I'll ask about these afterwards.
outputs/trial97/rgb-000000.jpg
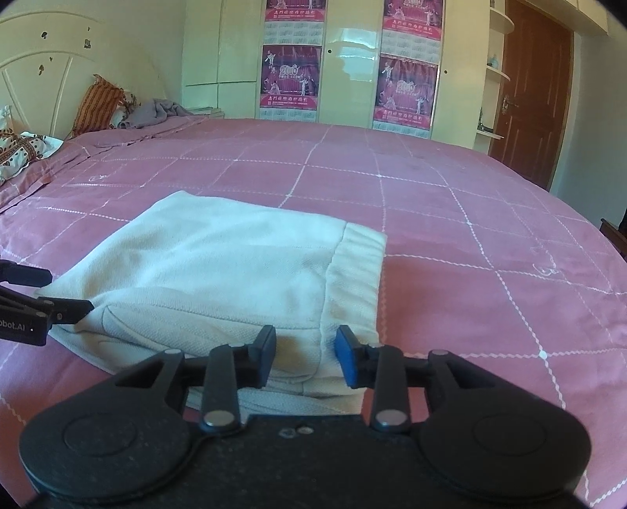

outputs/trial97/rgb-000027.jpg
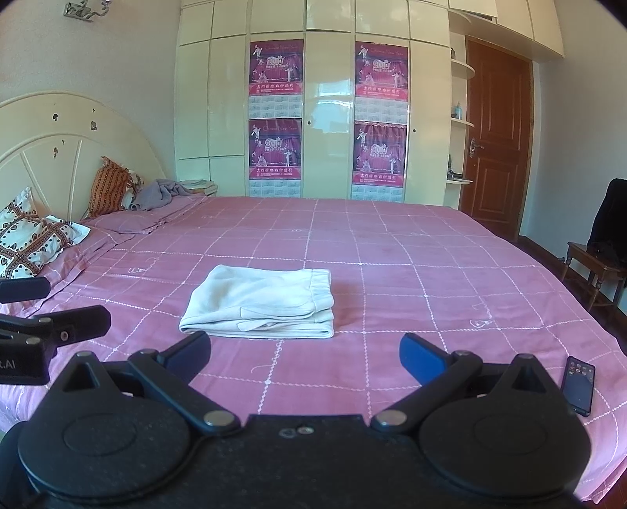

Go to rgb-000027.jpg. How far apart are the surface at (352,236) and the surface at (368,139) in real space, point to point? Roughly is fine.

4 feet

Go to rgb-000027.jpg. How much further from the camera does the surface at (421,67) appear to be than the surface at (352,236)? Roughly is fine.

2 feet

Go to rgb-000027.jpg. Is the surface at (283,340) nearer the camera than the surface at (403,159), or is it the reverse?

the surface at (283,340)

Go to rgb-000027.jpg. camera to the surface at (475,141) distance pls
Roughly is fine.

7 feet

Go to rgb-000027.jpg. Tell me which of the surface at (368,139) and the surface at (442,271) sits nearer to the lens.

the surface at (442,271)

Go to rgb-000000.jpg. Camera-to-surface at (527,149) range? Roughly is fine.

6 feet

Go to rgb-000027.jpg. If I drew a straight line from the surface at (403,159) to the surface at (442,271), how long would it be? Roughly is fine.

5 feet

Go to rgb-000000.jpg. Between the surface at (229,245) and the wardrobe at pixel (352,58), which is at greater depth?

the wardrobe at pixel (352,58)

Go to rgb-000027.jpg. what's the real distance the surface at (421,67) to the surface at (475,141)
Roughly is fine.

3 feet

